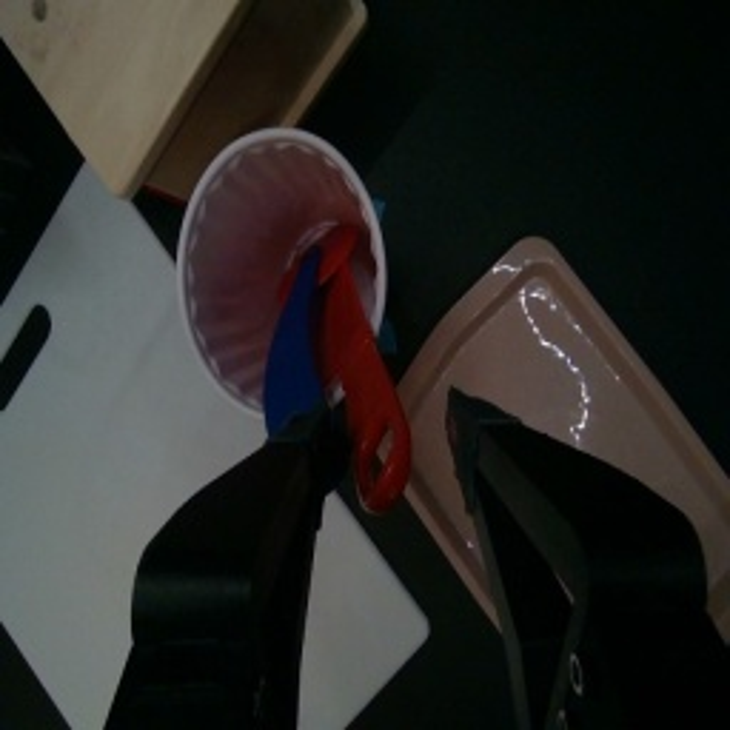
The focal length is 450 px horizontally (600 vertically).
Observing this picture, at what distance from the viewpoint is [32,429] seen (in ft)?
1.228

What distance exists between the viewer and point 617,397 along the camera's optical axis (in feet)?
0.949

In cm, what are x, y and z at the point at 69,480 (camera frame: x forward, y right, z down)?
(36.8, -24.4, 7.1)

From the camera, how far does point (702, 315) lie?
0.280 meters

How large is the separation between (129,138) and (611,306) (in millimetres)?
295

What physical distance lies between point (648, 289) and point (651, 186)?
49 millimetres

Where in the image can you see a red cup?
(246,255)

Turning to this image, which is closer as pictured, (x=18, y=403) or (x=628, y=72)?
(x=628, y=72)

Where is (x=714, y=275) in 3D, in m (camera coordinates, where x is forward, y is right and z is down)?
(0.278, 0.220, -0.043)

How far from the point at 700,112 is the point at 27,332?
1.684 ft

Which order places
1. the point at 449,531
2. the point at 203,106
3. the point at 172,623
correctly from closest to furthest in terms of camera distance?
the point at 172,623, the point at 203,106, the point at 449,531

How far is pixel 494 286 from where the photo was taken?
0.300 m

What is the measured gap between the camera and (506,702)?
315 millimetres

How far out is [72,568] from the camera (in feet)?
1.210

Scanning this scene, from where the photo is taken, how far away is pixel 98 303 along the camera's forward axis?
359 millimetres

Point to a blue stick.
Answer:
(297, 369)

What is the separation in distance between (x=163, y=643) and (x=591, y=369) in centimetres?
28.8

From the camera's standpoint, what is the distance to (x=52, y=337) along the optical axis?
36.9cm

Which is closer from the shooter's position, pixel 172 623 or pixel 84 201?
pixel 172 623

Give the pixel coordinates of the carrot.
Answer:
(349, 369)
